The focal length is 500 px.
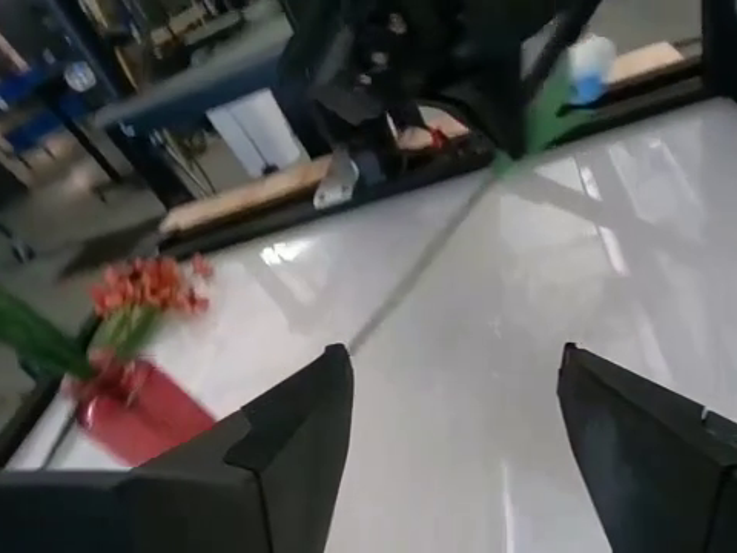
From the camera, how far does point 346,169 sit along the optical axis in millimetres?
617

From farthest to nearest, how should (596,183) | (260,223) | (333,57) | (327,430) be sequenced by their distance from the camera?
(260,223) > (596,183) > (333,57) > (327,430)

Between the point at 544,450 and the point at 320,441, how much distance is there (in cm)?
23.3

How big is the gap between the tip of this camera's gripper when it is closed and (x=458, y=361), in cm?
25.2

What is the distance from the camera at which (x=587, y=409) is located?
88mm

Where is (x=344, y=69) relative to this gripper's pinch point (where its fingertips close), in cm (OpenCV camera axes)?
(-3.1, -12.2, 14.1)

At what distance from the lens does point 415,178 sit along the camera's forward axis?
54.7cm

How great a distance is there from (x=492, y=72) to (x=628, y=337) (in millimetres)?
184

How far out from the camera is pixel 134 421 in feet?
0.987

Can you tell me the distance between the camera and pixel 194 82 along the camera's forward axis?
859 millimetres

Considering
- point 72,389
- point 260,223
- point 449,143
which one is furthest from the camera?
point 260,223

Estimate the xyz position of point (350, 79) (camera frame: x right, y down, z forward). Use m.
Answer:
(-0.008, -0.099, 0.252)

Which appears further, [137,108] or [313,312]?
[137,108]

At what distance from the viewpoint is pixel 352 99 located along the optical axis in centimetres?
26.0

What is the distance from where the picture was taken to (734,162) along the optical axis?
376mm

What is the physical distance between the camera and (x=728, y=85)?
434 mm

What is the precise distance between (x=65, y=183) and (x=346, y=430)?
19.397ft

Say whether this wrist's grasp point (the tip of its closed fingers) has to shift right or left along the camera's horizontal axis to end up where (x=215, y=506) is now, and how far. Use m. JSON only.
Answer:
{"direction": "left", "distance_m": 0.035}

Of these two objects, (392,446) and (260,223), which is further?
(260,223)

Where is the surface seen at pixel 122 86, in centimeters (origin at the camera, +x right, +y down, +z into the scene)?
(-45.5, -35.2, 96.6)

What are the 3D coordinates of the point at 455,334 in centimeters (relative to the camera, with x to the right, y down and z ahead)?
(6.6, 4.4, 37.3)

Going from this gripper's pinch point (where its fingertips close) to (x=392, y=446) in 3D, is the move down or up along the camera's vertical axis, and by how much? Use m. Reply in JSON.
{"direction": "down", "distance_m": 0.091}

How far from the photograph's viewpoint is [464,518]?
26.8cm

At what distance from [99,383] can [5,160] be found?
17.544ft

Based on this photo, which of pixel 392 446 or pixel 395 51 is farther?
pixel 392 446

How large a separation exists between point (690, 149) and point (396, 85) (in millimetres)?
309

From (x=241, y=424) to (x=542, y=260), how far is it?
1.168ft
